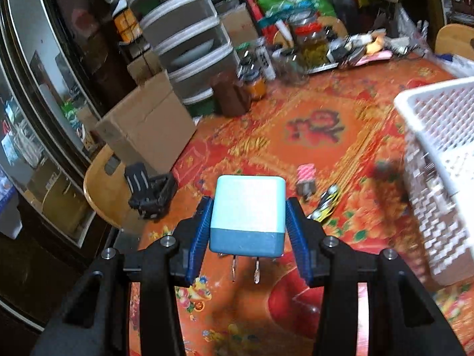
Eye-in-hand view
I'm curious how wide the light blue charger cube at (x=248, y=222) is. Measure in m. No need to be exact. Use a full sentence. The breadth of the light blue charger cube at (x=248, y=222) is about 0.04m.
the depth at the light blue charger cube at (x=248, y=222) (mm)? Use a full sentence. From where the picture was taken, the light blue charger cube at (x=248, y=222) is about 98mm away.
